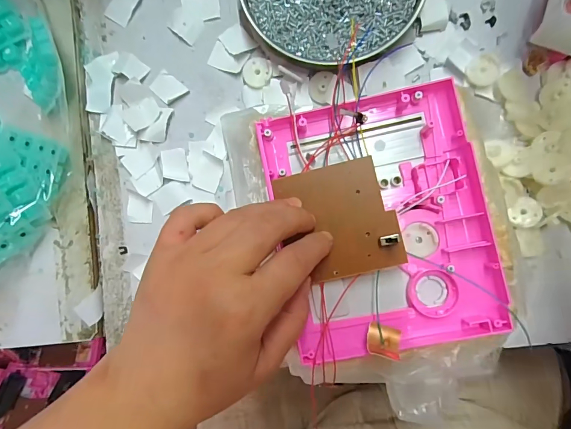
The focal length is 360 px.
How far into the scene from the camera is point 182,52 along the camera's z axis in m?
0.292

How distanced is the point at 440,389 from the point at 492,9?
0.278 m

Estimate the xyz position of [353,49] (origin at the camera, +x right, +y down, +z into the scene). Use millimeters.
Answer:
(49, -120, 265)

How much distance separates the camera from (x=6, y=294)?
0.285 meters

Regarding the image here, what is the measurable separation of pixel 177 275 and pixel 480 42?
0.274 m

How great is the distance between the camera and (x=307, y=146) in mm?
253

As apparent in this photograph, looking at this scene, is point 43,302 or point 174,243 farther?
point 43,302

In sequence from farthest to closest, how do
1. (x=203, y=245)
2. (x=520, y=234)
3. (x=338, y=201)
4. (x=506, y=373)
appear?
(x=506, y=373)
(x=520, y=234)
(x=338, y=201)
(x=203, y=245)

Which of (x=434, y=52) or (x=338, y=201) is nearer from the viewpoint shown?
(x=338, y=201)

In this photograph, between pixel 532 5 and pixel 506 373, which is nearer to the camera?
pixel 532 5

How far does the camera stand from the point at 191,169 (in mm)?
287

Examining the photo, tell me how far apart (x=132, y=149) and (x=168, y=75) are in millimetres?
66

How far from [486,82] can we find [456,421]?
10.98 inches

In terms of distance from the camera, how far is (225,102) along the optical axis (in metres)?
0.288

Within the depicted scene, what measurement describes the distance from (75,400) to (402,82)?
292mm

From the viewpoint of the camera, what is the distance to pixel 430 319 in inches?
9.22

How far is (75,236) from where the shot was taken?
0.283 meters

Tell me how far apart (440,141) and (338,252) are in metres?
0.100

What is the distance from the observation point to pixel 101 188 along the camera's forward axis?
0.292 metres

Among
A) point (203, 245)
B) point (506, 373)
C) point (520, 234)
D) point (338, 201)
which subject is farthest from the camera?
point (506, 373)

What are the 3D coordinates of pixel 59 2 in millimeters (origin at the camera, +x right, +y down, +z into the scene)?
(-182, -171, 292)

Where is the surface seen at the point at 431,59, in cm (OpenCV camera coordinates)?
(11.3, -11.9, 28.0)

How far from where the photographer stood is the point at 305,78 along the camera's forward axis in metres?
0.282
